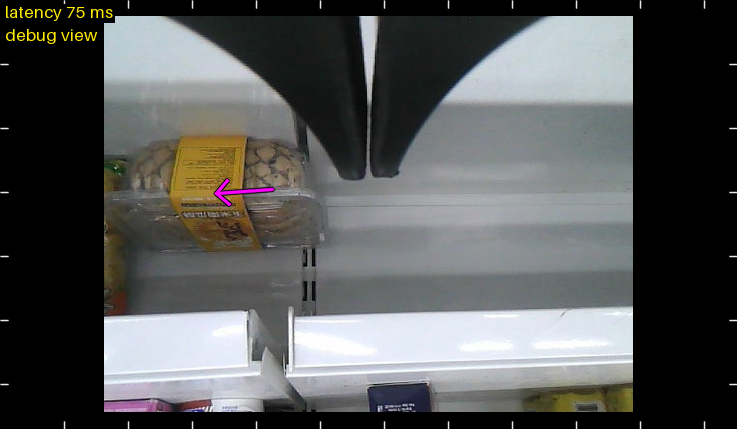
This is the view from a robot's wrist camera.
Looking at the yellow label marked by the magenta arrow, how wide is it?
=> 2.8 inches
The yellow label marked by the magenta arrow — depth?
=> 19.6 inches
